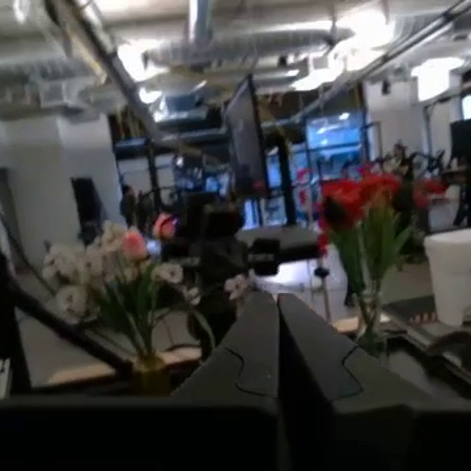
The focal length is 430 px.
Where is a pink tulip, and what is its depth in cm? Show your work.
Location: (135, 250)
Endpoints: (130, 229), (137, 261)
Span in pixels = √((137 - 130)² + (261 - 229)²) = 33 px
Real span ≈ 4.4 cm
Distance = focal length × real span / span in pixels = 430 × 4.4 / 33 = 57.3 cm
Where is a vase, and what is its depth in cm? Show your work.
Location: (149, 373)
Endpoints: (132, 375), (169, 375)
Span in pixels = 169 - 132 = 37 px
Real span ≈ 5.9 cm
Distance = focal length × real span / span in pixels = 430 × 5.9 / 37 = 68.6 cm
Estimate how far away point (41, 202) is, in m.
5.604
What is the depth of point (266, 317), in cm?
8.9
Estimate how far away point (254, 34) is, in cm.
480.1
